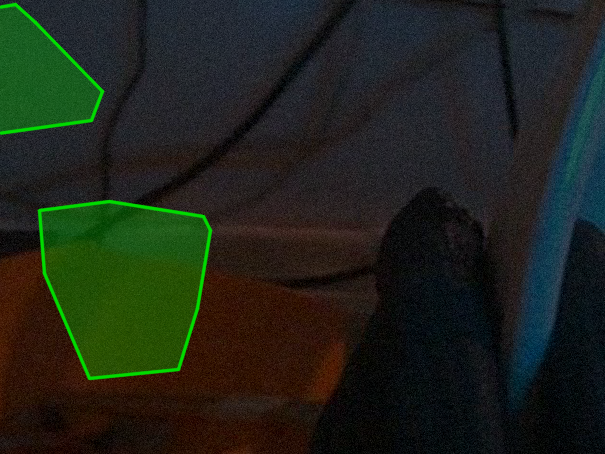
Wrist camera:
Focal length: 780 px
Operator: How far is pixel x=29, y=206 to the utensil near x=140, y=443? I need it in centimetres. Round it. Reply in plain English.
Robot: 23 cm or so.
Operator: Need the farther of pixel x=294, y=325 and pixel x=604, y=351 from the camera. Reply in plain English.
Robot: Probably pixel x=294, y=325.
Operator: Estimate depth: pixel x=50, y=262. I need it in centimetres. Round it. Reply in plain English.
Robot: I'd say 40 cm.
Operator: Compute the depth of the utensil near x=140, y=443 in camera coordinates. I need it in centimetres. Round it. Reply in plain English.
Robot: The utensil near x=140, y=443 sits about 34 cm away.
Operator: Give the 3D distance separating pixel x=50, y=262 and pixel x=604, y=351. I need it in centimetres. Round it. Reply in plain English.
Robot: They're about 37 cm apart.
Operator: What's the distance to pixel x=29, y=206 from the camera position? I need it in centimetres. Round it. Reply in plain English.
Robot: About 51 cm.
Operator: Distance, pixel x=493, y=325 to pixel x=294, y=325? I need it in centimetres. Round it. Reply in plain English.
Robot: They're about 29 cm apart.
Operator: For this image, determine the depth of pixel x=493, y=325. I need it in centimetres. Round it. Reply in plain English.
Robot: Roughly 7 cm.
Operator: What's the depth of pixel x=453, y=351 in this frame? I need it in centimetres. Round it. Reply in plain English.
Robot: The depth is 6 cm.
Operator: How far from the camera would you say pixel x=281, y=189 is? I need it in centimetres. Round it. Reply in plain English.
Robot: 54 cm from the camera.
